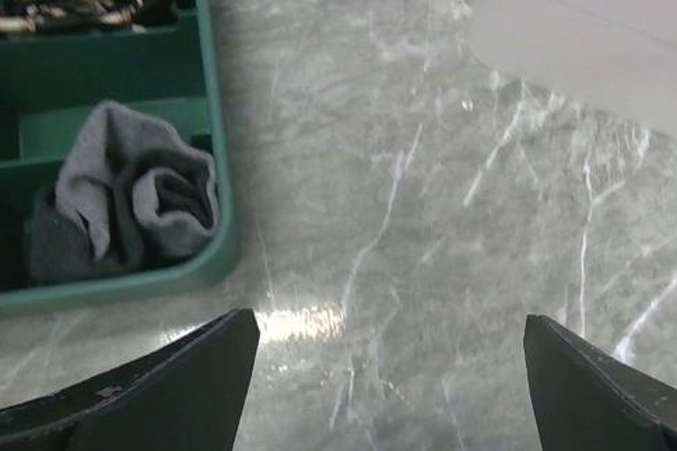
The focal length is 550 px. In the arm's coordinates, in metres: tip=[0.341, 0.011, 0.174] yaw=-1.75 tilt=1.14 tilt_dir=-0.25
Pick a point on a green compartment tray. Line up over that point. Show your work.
Green compartment tray: at (31, 88)
Where the gripper would land: (358, 363)
Error right in the picture ≈ -0.175 m
Error up in the picture ≈ 0.133 m
Picture right, in the arm's axes = (cos(yaw), sin(yaw)) = (cos(-1.75), sin(-1.75)) = (-0.178, -0.984)
Picture up, in the arm's axes = (-sin(yaw), cos(yaw)) = (0.984, -0.178)
Move = error right × picture right + error up × picture up = -0.175 × (-0.178, -0.984) + 0.133 × (0.984, -0.178) = (0.162, 0.149) m
Target = tip + move = (0.341, 0.011) + (0.162, 0.149) = (0.503, 0.160) m
Length of the move = √(0.162² + 0.149²) = 0.220 m
Lined up already (within 0.02 m)? 0.220 ≥ 0.02, so no
